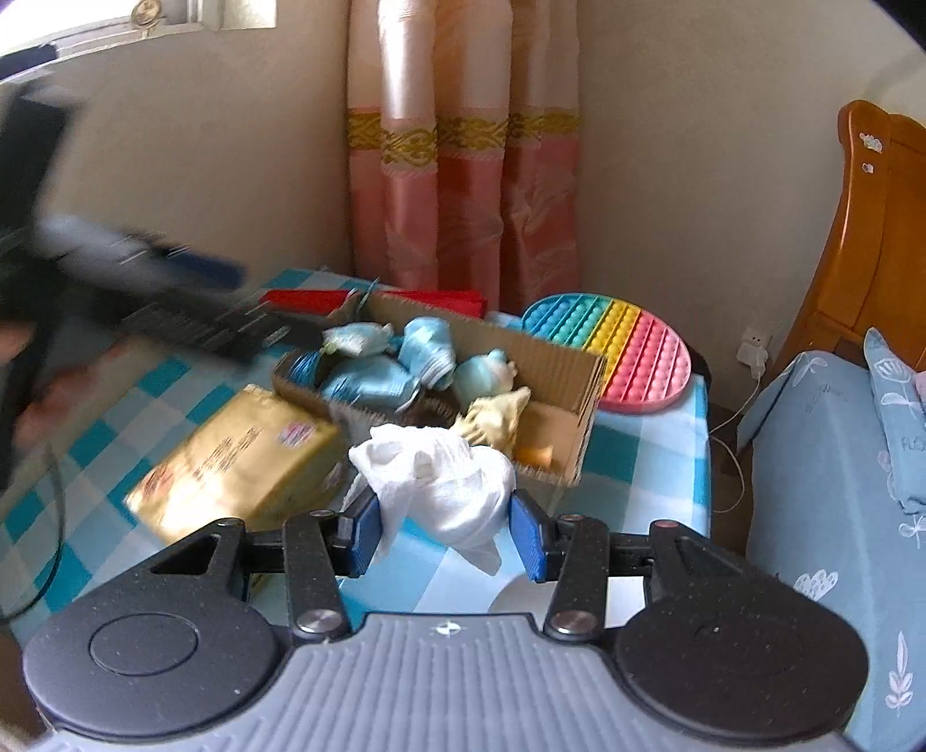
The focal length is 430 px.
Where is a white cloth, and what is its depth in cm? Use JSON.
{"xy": [429, 476], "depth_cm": 13.5}
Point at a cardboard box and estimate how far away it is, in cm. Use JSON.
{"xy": [564, 377], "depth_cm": 34.9}
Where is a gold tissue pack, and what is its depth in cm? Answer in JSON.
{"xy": [261, 460], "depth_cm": 25.0}
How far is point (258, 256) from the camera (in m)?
0.51
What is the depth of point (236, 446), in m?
0.26
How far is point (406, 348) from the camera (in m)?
0.33
